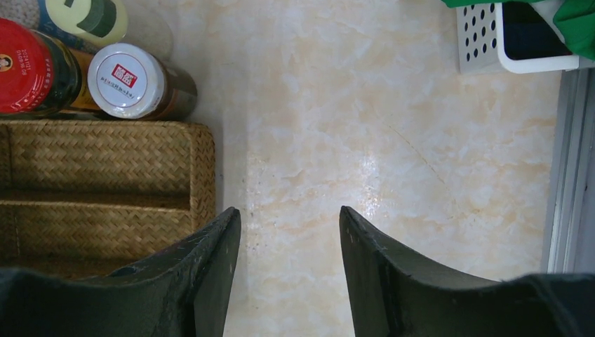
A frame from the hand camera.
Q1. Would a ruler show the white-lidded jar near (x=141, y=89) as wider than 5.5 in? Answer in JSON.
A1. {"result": false}

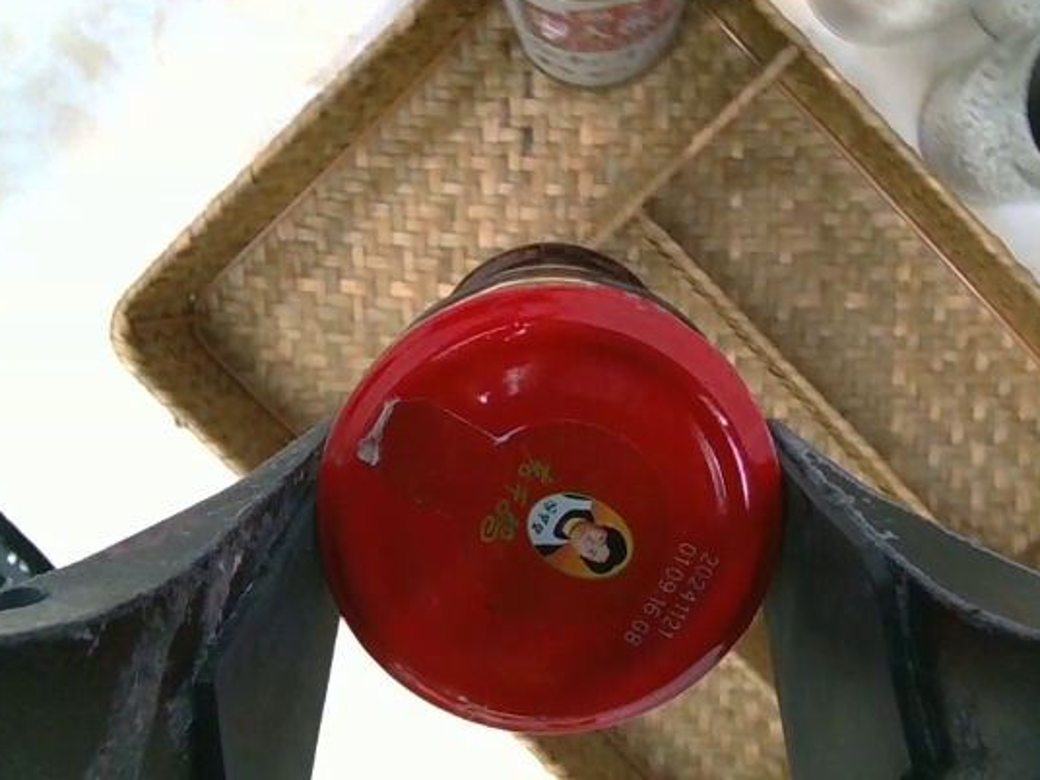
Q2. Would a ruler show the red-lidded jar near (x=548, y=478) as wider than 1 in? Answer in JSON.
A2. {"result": true}

